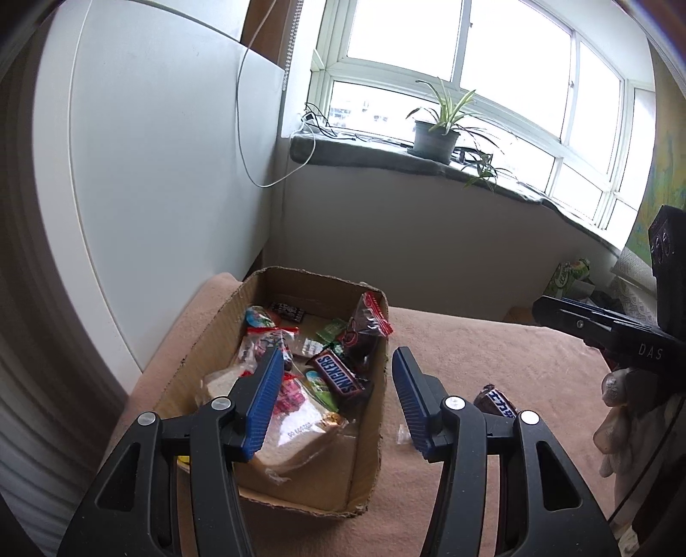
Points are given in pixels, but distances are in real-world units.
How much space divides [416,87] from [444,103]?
673 millimetres

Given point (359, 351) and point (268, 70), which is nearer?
point (359, 351)

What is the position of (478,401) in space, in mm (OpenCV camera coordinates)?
(173, 143, 269)

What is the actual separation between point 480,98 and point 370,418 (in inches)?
66.31

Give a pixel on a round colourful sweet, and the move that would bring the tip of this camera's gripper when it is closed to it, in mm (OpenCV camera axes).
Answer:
(257, 317), offset (-95, 4, 172)

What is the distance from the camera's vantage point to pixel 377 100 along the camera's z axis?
1.186 metres

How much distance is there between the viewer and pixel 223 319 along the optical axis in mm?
263

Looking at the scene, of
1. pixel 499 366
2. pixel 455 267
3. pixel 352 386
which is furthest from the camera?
pixel 455 267

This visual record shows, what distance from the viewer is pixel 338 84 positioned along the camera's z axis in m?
1.138

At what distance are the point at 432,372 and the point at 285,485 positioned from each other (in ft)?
0.729

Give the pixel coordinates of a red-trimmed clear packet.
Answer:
[365,326]

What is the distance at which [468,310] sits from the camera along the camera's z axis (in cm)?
94.0

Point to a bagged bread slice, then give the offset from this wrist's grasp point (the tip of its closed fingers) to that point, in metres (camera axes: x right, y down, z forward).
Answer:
[296,433], offset (-0.033, 0.082, 0.053)

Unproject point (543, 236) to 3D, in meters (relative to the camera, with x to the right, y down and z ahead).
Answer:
(0.756, -0.178, 0.745)

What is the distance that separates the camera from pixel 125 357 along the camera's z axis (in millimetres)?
205

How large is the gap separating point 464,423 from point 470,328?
14.54 inches

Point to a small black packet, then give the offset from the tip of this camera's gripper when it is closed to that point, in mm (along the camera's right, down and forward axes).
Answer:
(287, 311), offset (-66, 0, 212)

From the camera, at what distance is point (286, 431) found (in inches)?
7.25

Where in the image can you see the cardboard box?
(300,484)

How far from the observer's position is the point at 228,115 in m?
0.342

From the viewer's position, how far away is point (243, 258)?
1.982 feet

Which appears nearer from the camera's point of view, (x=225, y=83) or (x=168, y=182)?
(x=168, y=182)
